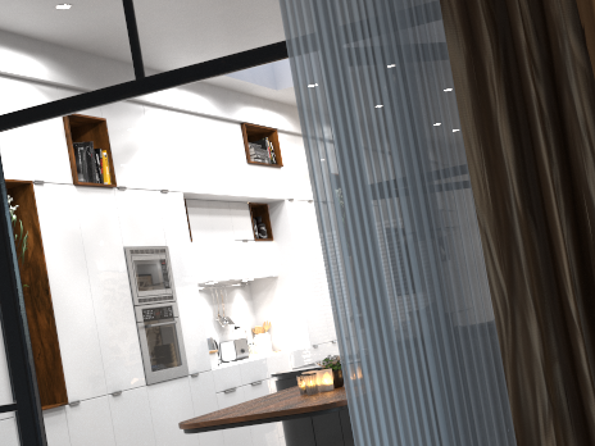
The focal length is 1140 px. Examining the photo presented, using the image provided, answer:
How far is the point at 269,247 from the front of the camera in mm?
10994

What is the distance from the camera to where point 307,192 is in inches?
454

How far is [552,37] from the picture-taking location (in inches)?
122

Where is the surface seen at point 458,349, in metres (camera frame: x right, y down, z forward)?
(0.47, 0.37, 3.28)

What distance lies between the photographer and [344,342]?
3406 millimetres

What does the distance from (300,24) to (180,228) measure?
5676 millimetres

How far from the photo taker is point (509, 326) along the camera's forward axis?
10.0 ft

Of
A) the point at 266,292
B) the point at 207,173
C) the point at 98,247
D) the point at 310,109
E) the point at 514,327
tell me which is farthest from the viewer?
the point at 266,292

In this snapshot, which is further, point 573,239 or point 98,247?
point 98,247

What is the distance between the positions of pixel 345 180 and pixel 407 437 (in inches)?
31.2

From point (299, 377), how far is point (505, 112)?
12.3 ft

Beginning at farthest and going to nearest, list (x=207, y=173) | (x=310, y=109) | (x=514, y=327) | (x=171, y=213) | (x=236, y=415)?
(x=207, y=173), (x=171, y=213), (x=236, y=415), (x=310, y=109), (x=514, y=327)

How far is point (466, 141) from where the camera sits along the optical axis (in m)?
3.12

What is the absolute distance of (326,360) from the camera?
6.73 m

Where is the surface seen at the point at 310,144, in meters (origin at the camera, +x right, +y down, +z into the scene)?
(0.04, -0.24, 3.46)

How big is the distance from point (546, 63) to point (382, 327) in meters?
0.90

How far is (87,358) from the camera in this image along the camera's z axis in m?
7.61

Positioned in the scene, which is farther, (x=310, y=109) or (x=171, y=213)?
(x=171, y=213)

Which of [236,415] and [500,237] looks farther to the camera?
[236,415]

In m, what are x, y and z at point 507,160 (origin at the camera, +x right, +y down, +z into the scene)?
(0.58, -0.17, 3.10)

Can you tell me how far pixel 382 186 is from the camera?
339 cm

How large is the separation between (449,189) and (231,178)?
22.4 feet

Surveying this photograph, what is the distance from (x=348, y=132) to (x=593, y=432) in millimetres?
1146
